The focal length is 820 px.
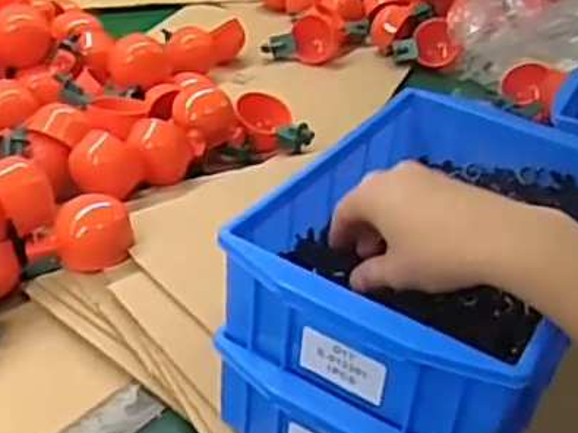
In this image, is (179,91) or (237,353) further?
(179,91)

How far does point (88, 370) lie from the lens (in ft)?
1.971

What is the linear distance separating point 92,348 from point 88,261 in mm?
77

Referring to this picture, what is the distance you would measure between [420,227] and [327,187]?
0.420 feet

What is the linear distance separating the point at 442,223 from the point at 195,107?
0.471m

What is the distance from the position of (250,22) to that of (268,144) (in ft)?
1.593

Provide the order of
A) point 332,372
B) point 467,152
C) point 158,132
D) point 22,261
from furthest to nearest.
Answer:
1. point 158,132
2. point 22,261
3. point 467,152
4. point 332,372

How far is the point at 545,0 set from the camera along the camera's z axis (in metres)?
1.142

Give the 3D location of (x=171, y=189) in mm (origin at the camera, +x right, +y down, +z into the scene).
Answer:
(-109, -25, 774)

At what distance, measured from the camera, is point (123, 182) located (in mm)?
738

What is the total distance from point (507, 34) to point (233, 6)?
0.444 m

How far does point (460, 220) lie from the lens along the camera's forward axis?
40.3cm

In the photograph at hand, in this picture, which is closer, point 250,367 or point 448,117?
point 250,367

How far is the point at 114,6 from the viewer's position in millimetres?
1420

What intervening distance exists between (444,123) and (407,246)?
212 millimetres

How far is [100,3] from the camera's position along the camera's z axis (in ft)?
4.626

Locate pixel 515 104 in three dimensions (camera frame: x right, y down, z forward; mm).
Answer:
(273, -135, 988)

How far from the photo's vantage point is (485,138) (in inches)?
23.30

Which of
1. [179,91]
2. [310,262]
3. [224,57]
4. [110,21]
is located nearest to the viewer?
[310,262]

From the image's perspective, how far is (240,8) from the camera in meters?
1.315

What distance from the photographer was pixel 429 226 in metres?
0.412

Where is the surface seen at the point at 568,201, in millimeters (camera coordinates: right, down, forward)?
(192, -11, 565)

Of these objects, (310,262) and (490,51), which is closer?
(310,262)
